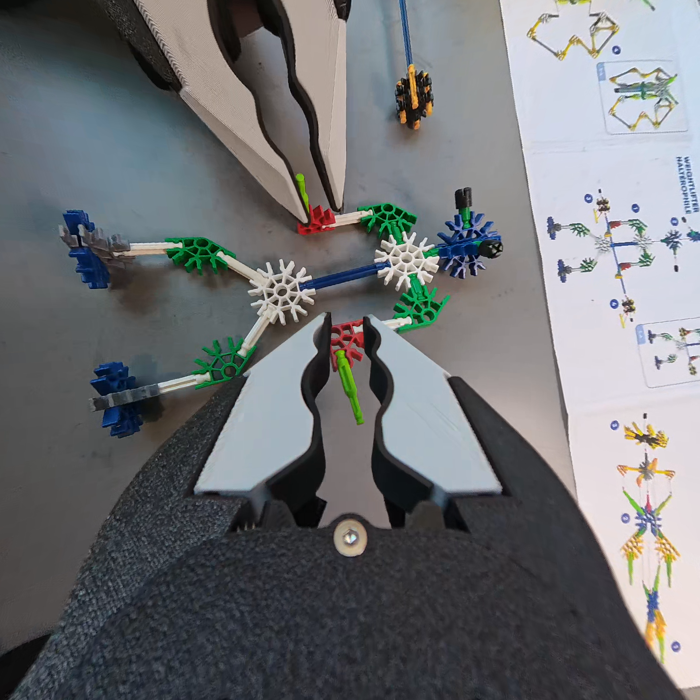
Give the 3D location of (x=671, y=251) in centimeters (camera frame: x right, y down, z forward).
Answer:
(23.6, -7.2, 21.5)

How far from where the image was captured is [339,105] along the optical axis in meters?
0.124

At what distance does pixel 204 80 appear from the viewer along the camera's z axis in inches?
4.24

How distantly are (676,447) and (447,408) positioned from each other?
0.790 feet

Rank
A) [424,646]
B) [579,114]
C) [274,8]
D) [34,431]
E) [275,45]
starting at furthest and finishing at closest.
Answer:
1. [579,114]
2. [275,45]
3. [34,431]
4. [274,8]
5. [424,646]

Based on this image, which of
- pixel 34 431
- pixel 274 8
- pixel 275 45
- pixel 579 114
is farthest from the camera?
pixel 579 114

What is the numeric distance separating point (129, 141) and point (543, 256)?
27.3cm

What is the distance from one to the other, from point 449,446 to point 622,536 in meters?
0.225

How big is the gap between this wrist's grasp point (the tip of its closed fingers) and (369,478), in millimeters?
98

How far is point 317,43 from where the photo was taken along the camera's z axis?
11.0 cm

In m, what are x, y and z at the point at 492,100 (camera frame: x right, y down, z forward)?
(0.100, -0.175, 0.206)

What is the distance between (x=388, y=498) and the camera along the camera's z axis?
76mm

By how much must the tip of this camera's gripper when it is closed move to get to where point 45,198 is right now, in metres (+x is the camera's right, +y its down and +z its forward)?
(-0.174, -0.072, 0.015)

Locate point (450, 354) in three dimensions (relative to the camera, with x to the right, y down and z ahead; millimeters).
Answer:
(66, 3, 192)

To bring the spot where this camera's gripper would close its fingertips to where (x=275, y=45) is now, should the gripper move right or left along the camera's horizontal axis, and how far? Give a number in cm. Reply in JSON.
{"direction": "left", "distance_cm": 4.8}

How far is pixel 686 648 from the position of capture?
0.196m

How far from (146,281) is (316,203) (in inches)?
4.43

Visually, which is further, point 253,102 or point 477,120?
point 477,120

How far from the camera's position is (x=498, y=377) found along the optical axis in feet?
0.639

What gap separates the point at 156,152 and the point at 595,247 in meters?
0.296

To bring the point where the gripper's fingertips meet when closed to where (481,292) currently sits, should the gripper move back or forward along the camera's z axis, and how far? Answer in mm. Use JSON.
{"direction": "forward", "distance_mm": 44}

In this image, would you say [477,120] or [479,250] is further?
[477,120]

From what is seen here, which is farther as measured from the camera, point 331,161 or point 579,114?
point 579,114

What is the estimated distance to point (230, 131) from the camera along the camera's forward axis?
11.7 centimetres

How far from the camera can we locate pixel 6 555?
0.154m

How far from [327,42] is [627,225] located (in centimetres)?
23.4

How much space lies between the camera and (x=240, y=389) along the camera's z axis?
9.0 cm
